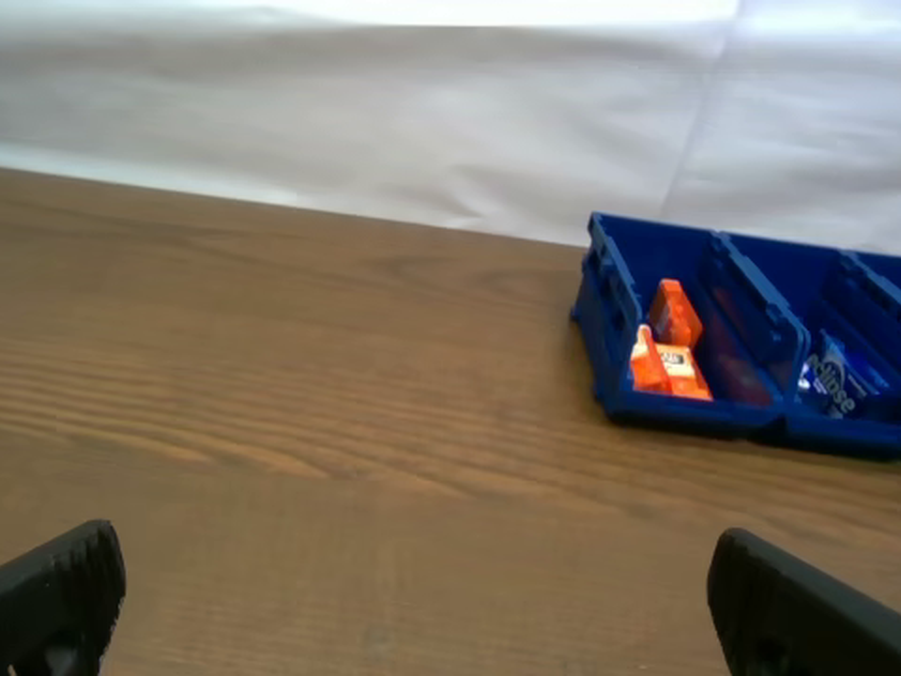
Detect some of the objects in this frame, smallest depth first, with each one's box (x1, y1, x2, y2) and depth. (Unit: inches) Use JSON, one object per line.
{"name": "orange snack package", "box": [657, 344, 711, 400], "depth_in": 15.5}
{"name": "orange snack package", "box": [631, 325, 670, 394], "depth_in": 15.6}
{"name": "blue snack bag", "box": [798, 329, 899, 421], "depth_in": 15.8}
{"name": "orange snack package", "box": [649, 278, 702, 349], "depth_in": 17.0}

